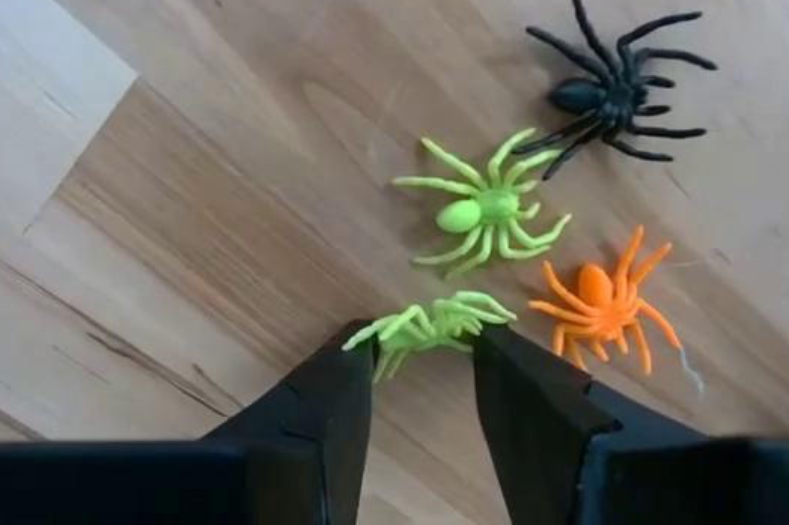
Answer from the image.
If I want the fingers aimed exactly at the light green spider seen at [428, 322], how do I shift them without going forward (centimeters)?

left by 0.1 cm, up by 0.8 cm

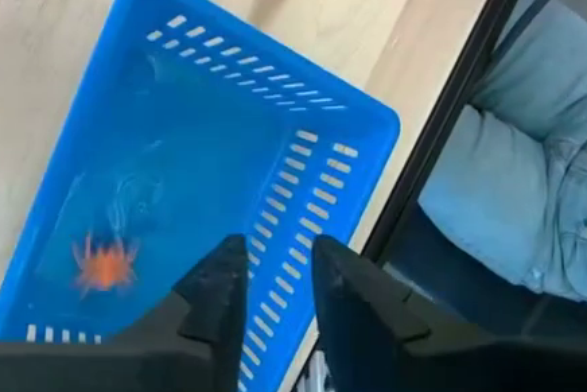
If I want the fingers aimed exactly at the orange spider seen at [102, 263], how do I shift them without going forward (centimeters)?

left by 7.4 cm, down by 4.7 cm

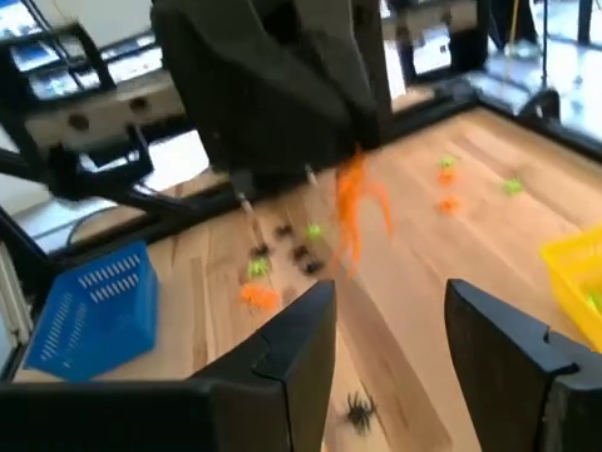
If I want the fingers aimed exactly at the black spider seen at [359, 408], how do I shift them without going forward (centimeters)?

left by 1.0 cm, down by 19.7 cm

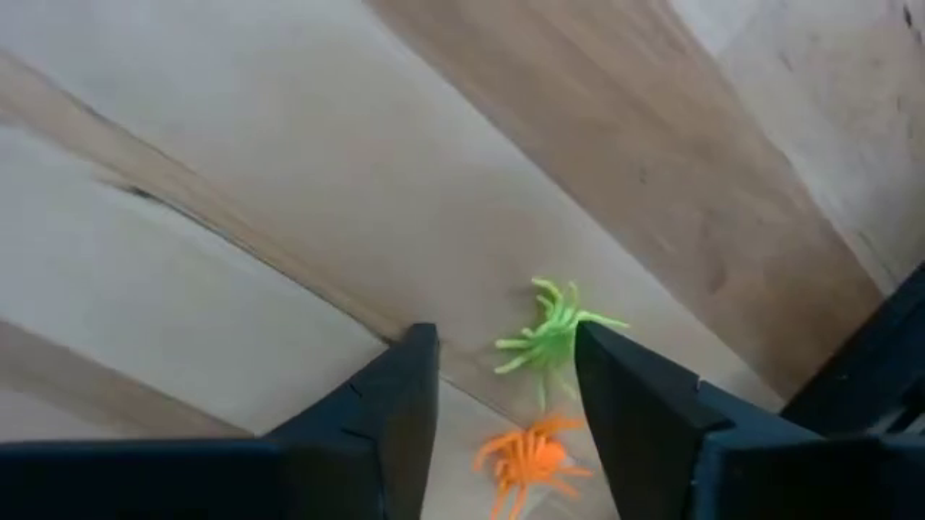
If I want the fingers aimed exactly at the orange spider seen at [528, 455], how do I shift them without going forward (centimeters)?

right by 0.5 cm, down by 3.9 cm

